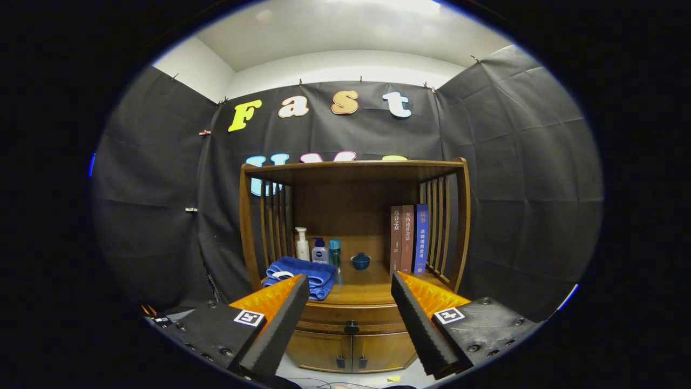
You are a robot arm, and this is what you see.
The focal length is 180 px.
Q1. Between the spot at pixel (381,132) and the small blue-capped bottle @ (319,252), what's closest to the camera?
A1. small blue-capped bottle @ (319,252)

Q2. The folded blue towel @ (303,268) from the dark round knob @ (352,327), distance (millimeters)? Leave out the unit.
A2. 248

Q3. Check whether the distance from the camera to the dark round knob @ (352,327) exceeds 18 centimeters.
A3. Yes.

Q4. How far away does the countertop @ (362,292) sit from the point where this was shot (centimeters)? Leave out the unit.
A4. 44.3

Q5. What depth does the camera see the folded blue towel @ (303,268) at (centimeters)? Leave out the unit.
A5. 48.8

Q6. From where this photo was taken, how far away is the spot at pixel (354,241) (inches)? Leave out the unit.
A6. 29.0

